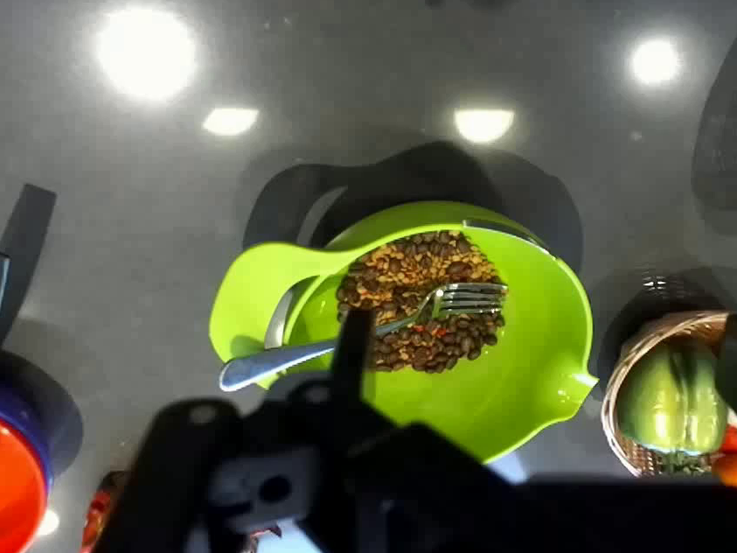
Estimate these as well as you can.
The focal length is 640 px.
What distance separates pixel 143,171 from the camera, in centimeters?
39.5 centimeters or so.
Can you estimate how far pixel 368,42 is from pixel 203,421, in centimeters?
About 30.8 centimeters apart.
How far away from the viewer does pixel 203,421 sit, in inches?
Looks like 4.2 inches.
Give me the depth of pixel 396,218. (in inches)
The camera is 14.2 inches from pixel 396,218.
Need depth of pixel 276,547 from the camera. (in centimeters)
Pixel 276,547 sits about 56.2 centimeters away.
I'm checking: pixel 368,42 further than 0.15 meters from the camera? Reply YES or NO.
YES
